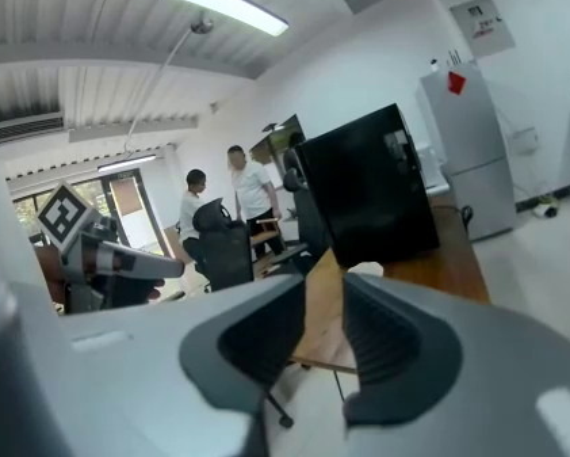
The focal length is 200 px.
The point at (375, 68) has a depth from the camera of 1608 mm.
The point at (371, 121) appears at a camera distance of 482 mm.
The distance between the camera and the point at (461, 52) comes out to 972 mm.
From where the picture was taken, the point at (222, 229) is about 1098 mm away.
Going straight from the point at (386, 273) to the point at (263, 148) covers 2525 mm.
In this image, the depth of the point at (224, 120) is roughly 3338 mm.
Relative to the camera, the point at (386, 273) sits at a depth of 606 mm.
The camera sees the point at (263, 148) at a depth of 2704 mm.
